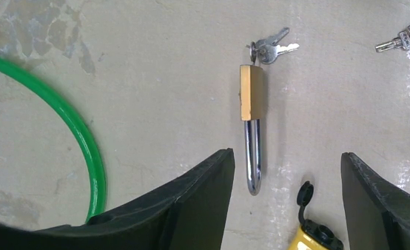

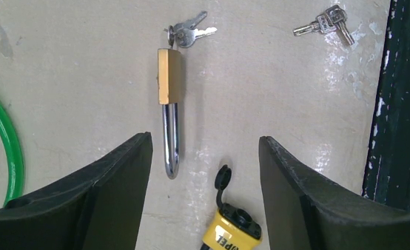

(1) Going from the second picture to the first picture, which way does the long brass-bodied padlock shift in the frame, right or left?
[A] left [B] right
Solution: B
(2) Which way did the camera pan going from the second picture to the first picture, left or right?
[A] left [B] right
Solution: A
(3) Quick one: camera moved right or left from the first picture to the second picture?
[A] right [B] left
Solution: A
